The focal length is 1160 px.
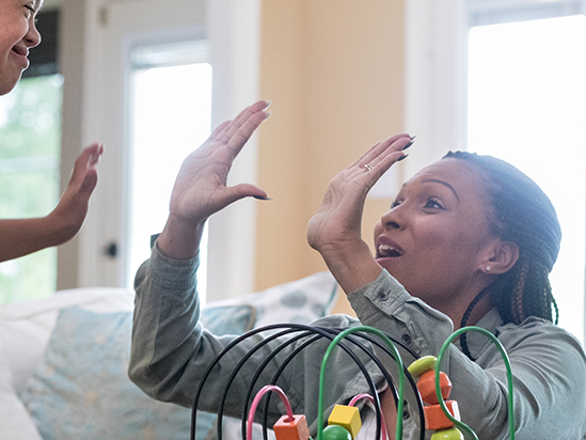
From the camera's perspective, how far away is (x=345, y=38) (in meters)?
4.39

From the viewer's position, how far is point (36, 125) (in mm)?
5987

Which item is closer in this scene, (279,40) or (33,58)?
(279,40)

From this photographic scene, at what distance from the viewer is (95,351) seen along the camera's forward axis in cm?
268

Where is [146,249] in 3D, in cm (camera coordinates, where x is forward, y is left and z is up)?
(497, 63, -13)

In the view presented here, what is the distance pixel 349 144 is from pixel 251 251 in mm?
576

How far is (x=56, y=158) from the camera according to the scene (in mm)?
5886

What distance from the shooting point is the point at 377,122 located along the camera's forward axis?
4301 millimetres

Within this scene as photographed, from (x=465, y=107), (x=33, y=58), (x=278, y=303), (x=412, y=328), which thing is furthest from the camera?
(x=33, y=58)

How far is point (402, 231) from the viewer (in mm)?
1432

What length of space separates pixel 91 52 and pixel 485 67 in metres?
1.86

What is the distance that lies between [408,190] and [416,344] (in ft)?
1.22

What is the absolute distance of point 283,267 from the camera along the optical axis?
4.34 m

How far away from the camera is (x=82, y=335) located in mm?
2733

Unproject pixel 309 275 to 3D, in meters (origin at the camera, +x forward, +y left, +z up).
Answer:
(4.45, -0.06, -0.21)

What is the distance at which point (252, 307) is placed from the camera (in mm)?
2730

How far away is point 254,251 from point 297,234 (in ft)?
1.01

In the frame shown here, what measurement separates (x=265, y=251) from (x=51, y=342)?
1.58 metres

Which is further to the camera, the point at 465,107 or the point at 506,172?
the point at 465,107

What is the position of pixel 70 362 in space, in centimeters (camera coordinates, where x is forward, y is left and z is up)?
(269, 52, -33)

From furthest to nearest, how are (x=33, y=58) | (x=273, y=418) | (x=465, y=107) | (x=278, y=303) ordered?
(x=33, y=58) > (x=465, y=107) > (x=278, y=303) > (x=273, y=418)

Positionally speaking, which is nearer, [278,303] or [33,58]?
[278,303]

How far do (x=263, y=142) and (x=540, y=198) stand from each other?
275 cm
